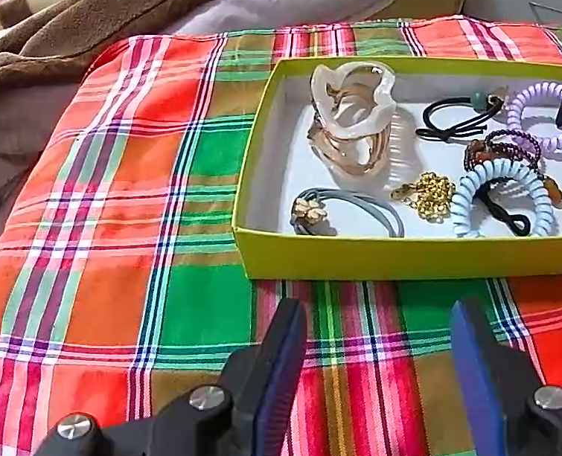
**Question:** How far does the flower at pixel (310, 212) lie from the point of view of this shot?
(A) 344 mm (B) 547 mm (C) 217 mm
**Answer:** (C)

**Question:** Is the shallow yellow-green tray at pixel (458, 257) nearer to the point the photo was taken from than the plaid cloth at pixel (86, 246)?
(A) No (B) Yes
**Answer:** (B)

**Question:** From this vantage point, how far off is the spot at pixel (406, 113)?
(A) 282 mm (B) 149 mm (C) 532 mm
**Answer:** (A)

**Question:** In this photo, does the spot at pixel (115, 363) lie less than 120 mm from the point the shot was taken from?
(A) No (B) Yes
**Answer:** (A)

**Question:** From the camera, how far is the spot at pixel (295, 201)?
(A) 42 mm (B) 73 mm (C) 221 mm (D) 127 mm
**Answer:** (C)

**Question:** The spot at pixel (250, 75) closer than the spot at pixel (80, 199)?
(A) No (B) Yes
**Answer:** (A)

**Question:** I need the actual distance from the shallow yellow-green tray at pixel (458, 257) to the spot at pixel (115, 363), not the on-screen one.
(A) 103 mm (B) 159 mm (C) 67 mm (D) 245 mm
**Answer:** (B)

